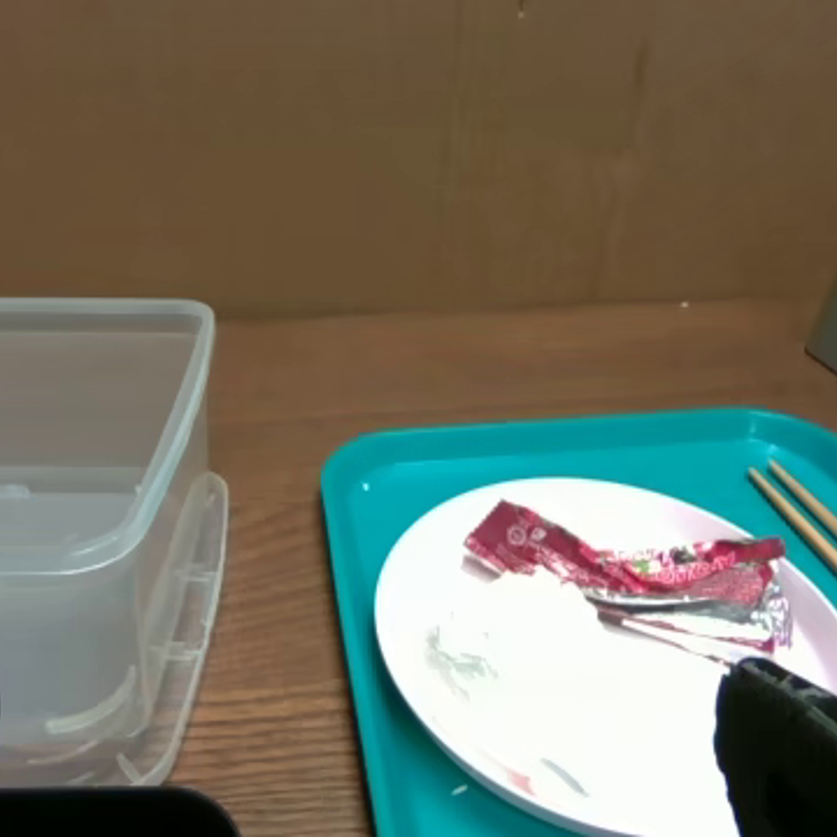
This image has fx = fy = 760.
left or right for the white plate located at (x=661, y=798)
right

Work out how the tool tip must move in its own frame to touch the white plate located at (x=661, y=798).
101mm right / 152mm down / 99mm forward

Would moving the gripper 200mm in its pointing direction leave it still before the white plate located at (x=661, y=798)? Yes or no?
no

